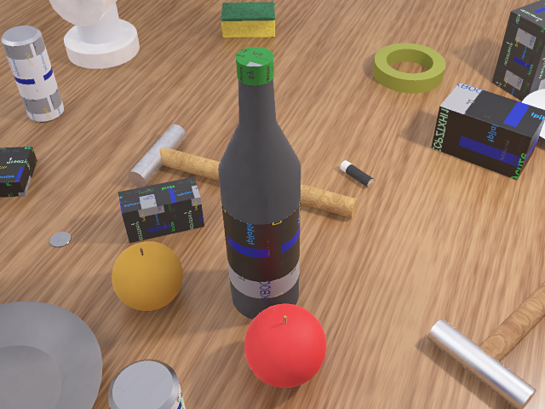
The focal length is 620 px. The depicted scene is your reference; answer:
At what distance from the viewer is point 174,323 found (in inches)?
26.38

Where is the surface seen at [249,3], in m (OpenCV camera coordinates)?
(-0.041, -0.363, 1.121)

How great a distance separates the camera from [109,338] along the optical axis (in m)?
0.658

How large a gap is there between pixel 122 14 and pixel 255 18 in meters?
0.273

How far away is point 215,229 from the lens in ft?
2.524

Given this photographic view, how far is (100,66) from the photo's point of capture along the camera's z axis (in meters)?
1.032

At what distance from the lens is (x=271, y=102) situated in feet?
1.665

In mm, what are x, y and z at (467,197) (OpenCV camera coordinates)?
(256, -9, 802)

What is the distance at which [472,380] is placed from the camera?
61.2 cm

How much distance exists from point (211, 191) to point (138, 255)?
19.4 centimetres

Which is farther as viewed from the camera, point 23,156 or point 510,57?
point 510,57

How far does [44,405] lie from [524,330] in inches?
19.06

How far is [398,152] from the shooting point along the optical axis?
87.0 centimetres

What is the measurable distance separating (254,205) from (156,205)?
215mm

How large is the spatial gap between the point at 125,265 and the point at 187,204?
0.125m

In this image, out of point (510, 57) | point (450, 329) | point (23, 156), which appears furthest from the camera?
point (510, 57)

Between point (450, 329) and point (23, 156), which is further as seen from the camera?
point (23, 156)

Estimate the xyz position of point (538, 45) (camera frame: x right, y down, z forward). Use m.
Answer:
(0.387, -0.231, 0.888)

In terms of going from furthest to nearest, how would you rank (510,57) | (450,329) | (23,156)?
(510,57)
(23,156)
(450,329)

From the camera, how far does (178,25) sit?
1.144m

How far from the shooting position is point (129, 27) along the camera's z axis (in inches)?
42.14

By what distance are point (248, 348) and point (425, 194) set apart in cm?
34.9

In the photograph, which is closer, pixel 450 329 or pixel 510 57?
pixel 450 329
